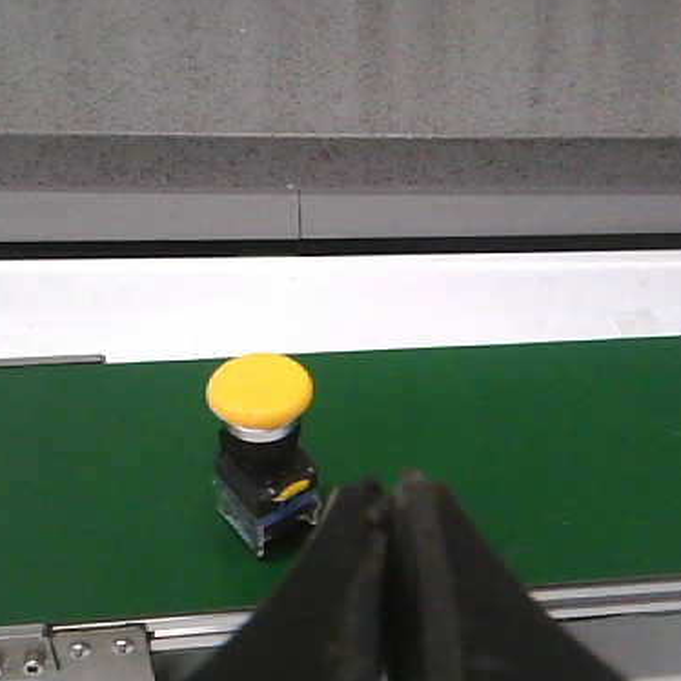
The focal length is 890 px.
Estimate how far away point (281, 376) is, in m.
0.33
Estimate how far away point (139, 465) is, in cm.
38.9
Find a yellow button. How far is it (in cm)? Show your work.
Pixel: (255, 392)
Edge pixels: (206, 391), (312, 391)
Span in the image = 312 - 206 = 106 px
Actual span ≈ 3.9 cm
Depth = focal length × actual span / span in the image = 890 × 3.9 / 106 = 32.7 cm
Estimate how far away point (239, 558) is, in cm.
35.1
